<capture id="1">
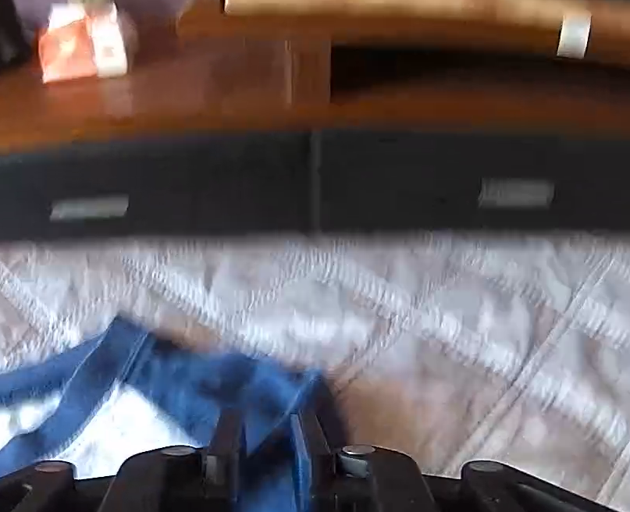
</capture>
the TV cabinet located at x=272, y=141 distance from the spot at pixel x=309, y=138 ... 1.7 inches
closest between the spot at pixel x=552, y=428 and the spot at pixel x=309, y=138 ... The spot at pixel x=552, y=428
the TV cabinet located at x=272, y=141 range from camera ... 26.2 inches
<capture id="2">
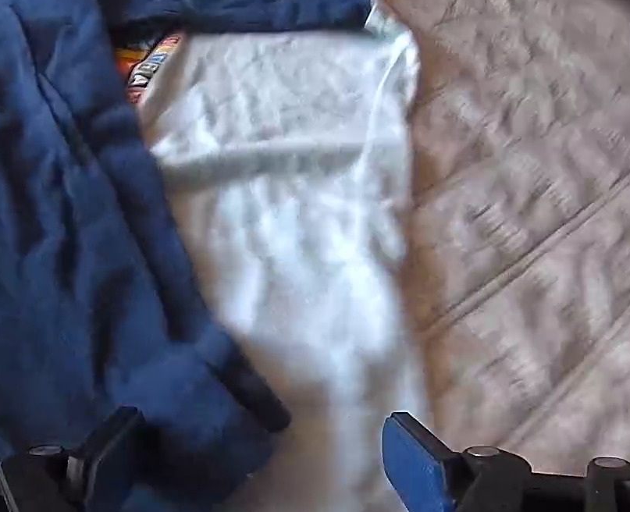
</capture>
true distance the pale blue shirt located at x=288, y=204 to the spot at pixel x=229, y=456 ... 4.1 inches
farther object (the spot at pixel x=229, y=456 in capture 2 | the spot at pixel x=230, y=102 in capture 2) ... The spot at pixel x=230, y=102 in capture 2
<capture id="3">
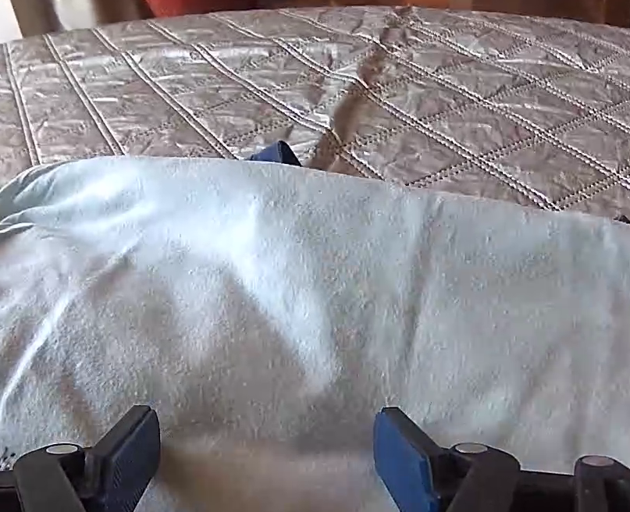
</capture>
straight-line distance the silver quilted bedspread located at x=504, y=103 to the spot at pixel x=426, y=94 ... 1.9 inches
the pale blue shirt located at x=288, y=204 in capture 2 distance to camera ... 8.6 inches
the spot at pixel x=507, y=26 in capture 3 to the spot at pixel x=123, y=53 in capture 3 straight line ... 12.7 inches
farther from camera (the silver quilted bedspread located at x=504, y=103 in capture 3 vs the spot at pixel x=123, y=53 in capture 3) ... The spot at pixel x=123, y=53 in capture 3
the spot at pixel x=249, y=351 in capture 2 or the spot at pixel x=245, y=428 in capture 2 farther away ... The spot at pixel x=249, y=351 in capture 2
